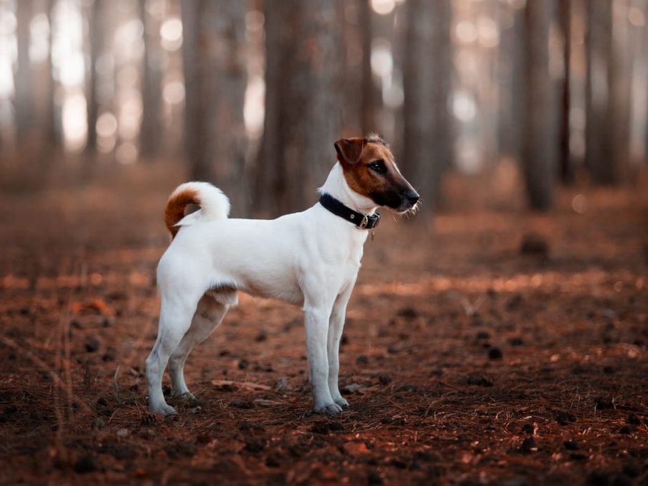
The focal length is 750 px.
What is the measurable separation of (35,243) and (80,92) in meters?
56.9

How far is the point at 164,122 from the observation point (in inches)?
2083

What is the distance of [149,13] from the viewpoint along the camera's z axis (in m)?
39.8

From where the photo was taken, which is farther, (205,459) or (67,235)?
(67,235)

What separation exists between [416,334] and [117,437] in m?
3.64

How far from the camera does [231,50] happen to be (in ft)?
37.9

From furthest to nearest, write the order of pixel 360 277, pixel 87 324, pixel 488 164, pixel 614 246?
pixel 488 164, pixel 614 246, pixel 360 277, pixel 87 324

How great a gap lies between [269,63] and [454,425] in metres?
12.4

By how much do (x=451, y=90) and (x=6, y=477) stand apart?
33.1m

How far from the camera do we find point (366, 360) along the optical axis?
6140 mm

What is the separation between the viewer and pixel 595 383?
208 inches

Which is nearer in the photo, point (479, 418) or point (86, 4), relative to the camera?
point (479, 418)

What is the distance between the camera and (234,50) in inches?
455

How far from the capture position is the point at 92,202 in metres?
20.1

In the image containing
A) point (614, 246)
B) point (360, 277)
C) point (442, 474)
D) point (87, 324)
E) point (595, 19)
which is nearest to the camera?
point (442, 474)

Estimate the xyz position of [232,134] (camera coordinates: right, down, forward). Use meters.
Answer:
(-1.42, -1.67, 11.60)

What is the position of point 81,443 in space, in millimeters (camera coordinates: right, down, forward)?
(-1220, 1009, 3782)

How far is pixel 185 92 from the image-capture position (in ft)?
88.5

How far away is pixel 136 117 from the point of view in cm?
7004

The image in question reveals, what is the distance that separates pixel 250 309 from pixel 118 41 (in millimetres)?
51948

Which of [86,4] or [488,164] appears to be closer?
[488,164]

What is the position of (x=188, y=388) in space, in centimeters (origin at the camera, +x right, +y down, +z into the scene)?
(-96, 103, 533)

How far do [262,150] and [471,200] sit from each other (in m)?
6.70
